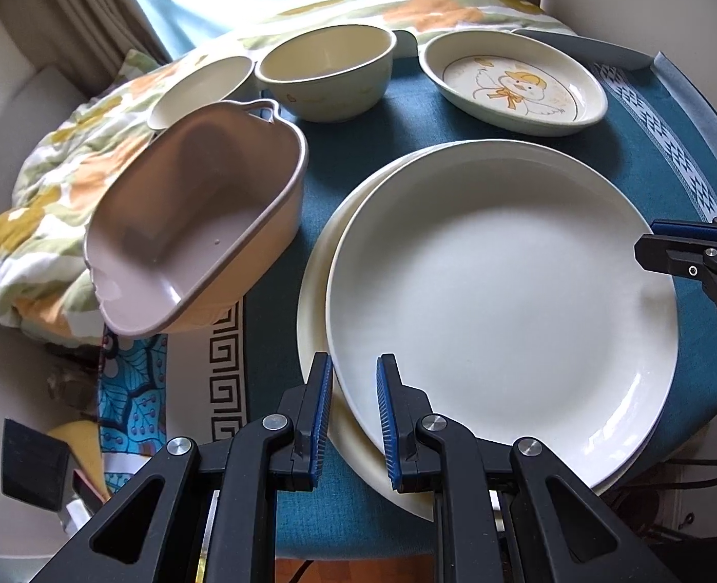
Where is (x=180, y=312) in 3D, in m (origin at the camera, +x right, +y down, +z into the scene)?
(-0.074, 0.009, 0.117)

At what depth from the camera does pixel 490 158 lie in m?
0.152

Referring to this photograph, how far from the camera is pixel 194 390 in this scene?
0.546 feet

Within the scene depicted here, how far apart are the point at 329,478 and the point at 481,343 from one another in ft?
0.325

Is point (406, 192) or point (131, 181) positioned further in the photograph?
point (131, 181)

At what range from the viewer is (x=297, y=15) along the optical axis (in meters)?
0.704

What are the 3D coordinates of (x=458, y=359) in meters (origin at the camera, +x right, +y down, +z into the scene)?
(0.046, 0.031, 0.137)

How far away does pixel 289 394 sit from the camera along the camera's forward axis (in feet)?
0.305

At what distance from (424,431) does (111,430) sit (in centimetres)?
20.9

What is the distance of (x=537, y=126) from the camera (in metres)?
0.172

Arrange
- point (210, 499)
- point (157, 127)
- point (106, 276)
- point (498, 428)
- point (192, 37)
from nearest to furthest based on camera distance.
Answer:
1. point (210, 499)
2. point (498, 428)
3. point (106, 276)
4. point (157, 127)
5. point (192, 37)

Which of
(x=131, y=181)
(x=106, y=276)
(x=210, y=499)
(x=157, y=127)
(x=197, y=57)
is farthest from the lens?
(x=197, y=57)

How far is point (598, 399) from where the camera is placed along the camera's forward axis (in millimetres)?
113

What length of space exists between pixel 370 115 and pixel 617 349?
0.784ft

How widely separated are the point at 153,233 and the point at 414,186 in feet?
0.623

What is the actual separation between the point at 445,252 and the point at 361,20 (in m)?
0.876

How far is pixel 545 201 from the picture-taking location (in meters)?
0.151

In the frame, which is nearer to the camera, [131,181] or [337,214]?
[337,214]

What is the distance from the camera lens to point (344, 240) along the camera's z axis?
0.454 feet

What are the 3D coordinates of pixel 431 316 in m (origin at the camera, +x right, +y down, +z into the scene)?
(0.034, 0.012, 0.145)

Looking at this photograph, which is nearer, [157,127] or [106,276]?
[106,276]

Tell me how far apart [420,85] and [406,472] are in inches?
11.46

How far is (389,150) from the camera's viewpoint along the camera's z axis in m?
0.211
